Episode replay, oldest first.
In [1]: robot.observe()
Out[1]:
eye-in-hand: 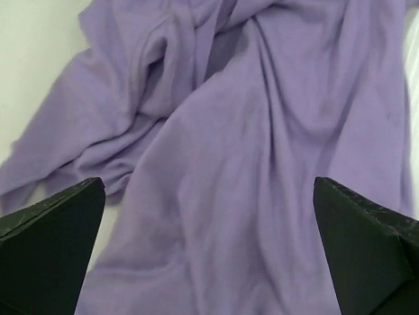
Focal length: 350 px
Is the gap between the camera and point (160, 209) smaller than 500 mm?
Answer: yes
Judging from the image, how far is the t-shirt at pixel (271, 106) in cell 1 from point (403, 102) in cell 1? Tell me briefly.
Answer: Looks like 87 mm.
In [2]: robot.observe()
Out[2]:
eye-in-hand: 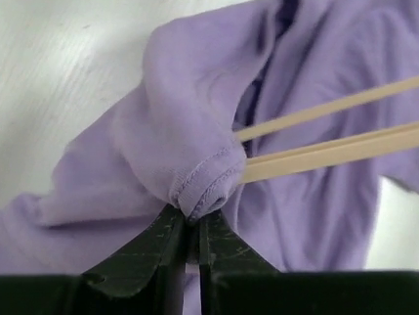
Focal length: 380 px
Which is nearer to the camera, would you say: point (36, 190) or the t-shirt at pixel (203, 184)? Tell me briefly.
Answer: Going with the t-shirt at pixel (203, 184).
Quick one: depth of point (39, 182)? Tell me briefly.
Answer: 257 mm, roughly.
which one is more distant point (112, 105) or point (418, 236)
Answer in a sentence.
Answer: Point (418, 236) lies farther out.
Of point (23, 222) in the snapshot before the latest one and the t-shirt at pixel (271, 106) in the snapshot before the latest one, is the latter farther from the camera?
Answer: yes
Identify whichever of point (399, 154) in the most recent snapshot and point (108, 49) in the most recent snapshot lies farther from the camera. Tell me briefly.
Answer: Point (399, 154) in the most recent snapshot.
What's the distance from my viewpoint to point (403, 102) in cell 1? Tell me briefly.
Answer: Close to 222 mm.
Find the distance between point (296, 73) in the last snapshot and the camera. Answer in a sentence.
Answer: It's 287 mm away.
